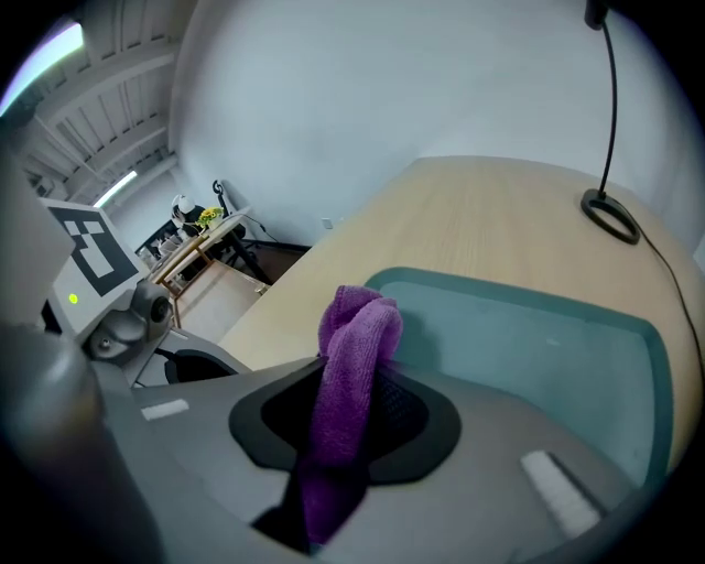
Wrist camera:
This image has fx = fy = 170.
[INFO] the purple cloth at [354, 335] camera depth: 89 mm.
[INFO] depth reading for the spot at pixel [469, 272]: 146 mm.
[INFO] measured depth of the spot at pixel [206, 303]: 431 mm.
[INFO] the spot at pixel [349, 139] z distance from camera: 711 mm.
[INFO] depth excess of the spot at pixel [289, 136] over the spot at pixel [295, 338]: 694 mm.
[INFO] camera-nearest of the spot at pixel [424, 252] and the spot at pixel [481, 316]: The spot at pixel [481, 316].
